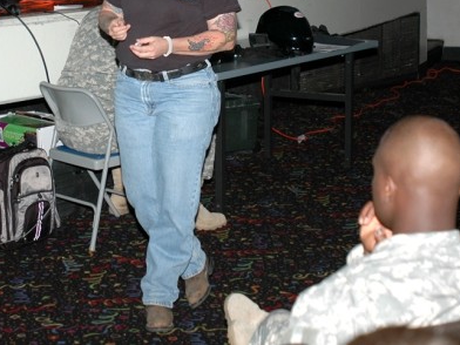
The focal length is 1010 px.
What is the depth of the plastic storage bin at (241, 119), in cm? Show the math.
Edges: (241, 94), (241, 152)
Physical size ≈ 32.5 cm
Size in the image = 152 - 94 = 58 px
Depth = focal length × physical size / size in the image = 1010 × 32.5 / 58 = 565.9 cm
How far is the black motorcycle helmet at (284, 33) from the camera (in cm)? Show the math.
Edges: (255, 32), (312, 32)
Physical size ≈ 29.3 cm
Size in the image = 312 - 255 = 57 px
Depth = focal length × physical size / size in the image = 1010 × 29.3 / 57 = 519.2 cm
